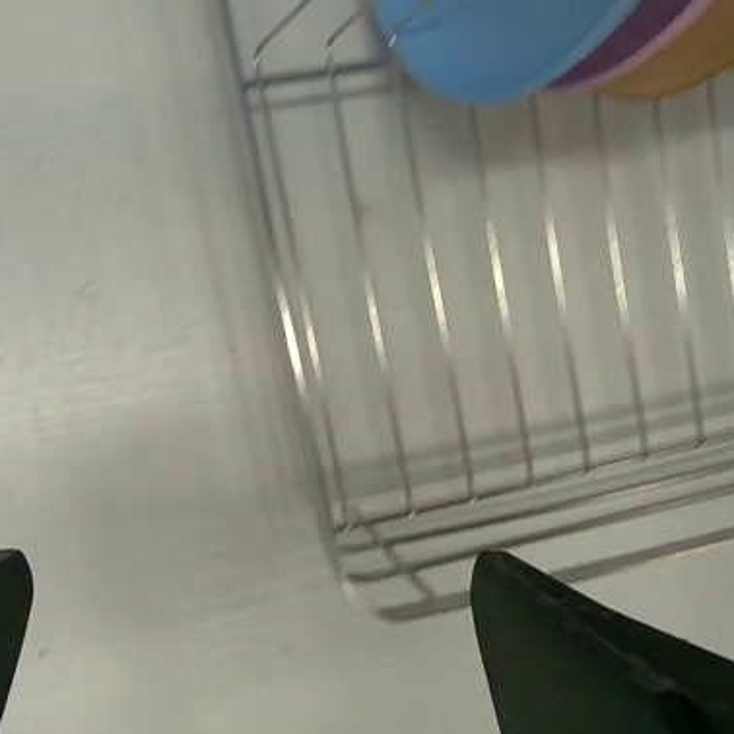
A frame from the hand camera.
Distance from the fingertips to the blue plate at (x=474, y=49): 228 mm.
